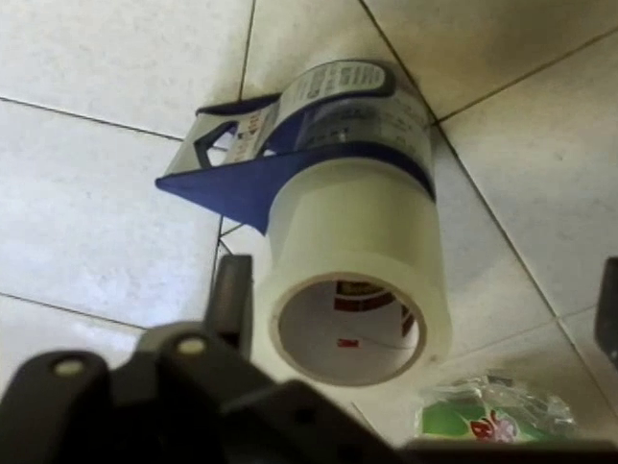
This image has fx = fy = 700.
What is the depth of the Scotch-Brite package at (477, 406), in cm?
30.2
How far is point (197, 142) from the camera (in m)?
0.260
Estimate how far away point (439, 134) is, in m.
0.272
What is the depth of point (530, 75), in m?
0.254
